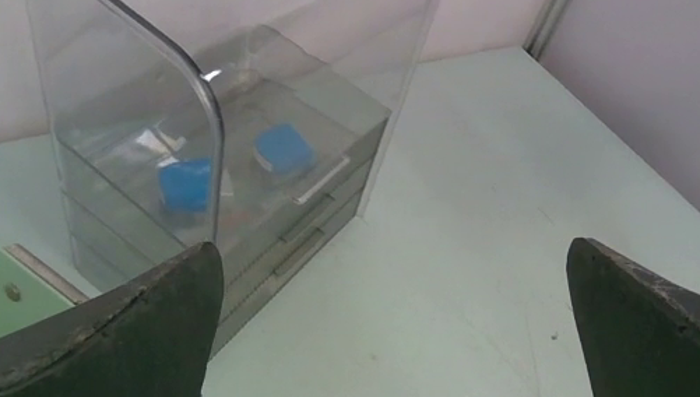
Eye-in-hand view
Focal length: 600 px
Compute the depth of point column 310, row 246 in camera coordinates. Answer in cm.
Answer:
roughly 60.6 cm
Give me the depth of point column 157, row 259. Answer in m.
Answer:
roughly 0.458 m
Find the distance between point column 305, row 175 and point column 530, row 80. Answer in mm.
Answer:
roughly 590 mm
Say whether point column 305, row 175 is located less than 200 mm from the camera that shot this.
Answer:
no
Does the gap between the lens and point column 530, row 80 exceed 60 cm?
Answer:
yes
